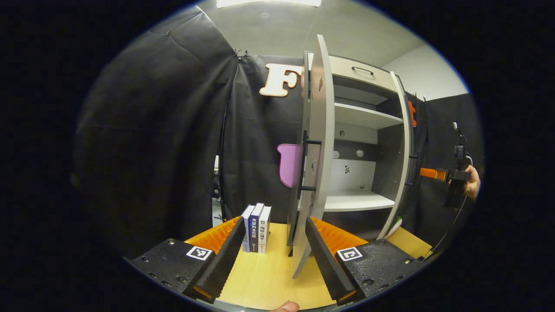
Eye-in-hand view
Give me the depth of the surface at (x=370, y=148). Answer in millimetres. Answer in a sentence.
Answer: Relative to the camera, the surface at (x=370, y=148) sits at a depth of 688 millimeters.
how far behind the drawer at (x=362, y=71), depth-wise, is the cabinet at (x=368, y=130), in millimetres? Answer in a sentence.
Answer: Depth-wise, the cabinet at (x=368, y=130) exceeds the drawer at (x=362, y=71) by 278 millimeters.
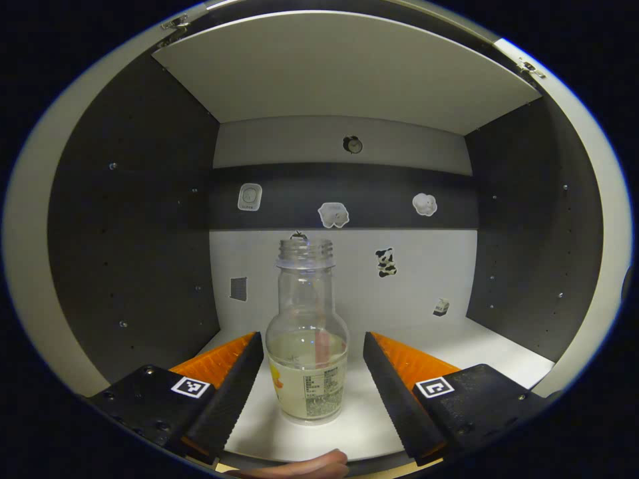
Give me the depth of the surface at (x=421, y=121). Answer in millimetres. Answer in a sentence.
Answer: Relative to the camera, the surface at (x=421, y=121) sits at a depth of 306 millimeters.
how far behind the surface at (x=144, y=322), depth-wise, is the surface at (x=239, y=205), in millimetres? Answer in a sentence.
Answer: Depth-wise, the surface at (x=239, y=205) exceeds the surface at (x=144, y=322) by 173 millimeters.
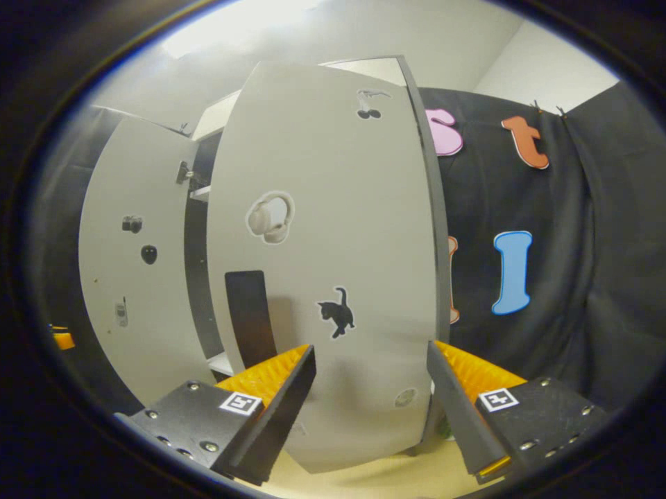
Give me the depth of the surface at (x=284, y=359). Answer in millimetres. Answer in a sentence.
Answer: Relative to the camera, the surface at (x=284, y=359) sits at a depth of 131 millimeters.
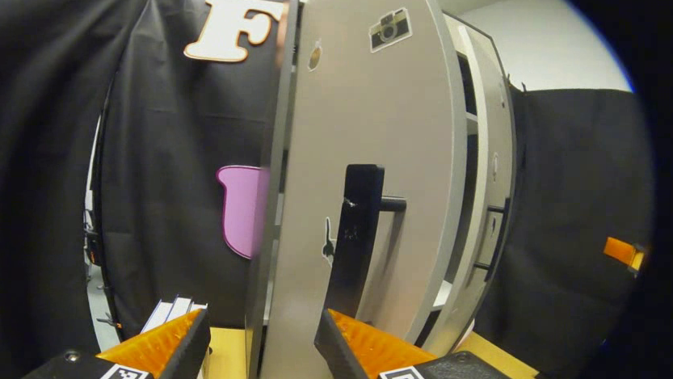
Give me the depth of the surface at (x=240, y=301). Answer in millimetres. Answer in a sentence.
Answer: Relative to the camera, the surface at (x=240, y=301) sits at a depth of 679 millimeters.
